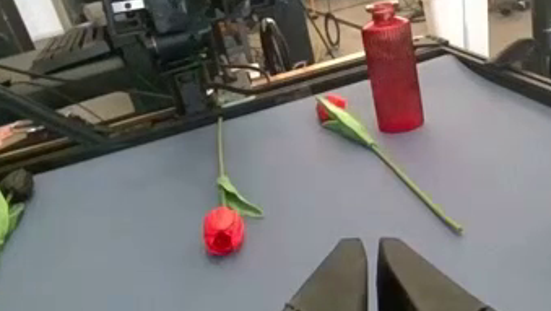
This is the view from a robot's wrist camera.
depth from camera for the point at (x=470, y=253)
In centimetres, please.
Answer:
33.2
Based on this photo, what's the distance between the point at (x=25, y=113) and the point at (x=30, y=188) (centimetres)?
Answer:
15.9
Depth of the point at (x=30, y=188) from the viewer (centimetres)?
Answer:
60.5
I want to know how far the point at (x=156, y=209) is from the camera. In centimetres, please.
Answer:
49.7
Along the viewing direction, how far away is the point at (x=151, y=248) (centimetres)?
Answer:
43.5
From where this photo was taken, how far away is the point at (x=25, y=113) (centimetres)?
Answer:
72.2
